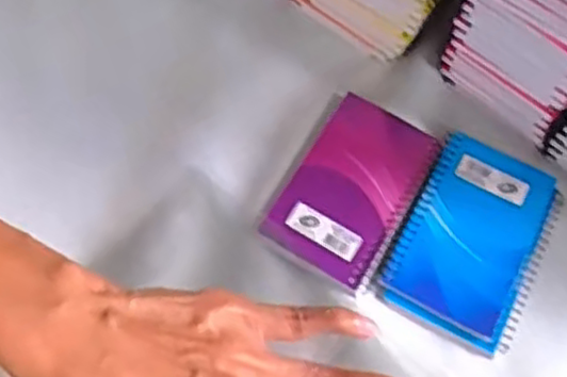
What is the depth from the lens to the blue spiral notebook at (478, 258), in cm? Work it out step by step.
Edges: (516, 158), (431, 327)
True size across the line of sight ≈ 13.2 cm
Size in the image = √((516 − 431)² + (327 − 158)²) = 189 px
Focal length ≈ 750 px
Depth = focal length × true size / size in the image = 750 × 13.2 / 189 = 52.4 cm
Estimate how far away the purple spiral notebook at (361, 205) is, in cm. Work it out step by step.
Edges: (399, 117), (307, 266)
True size across the line of sight ≈ 12.6 cm
Size in the image = √((399 − 307)² + (266 − 117)²) = 175 px
Depth = focal length × true size / size in the image = 750 × 12.6 / 175 = 54.0 cm
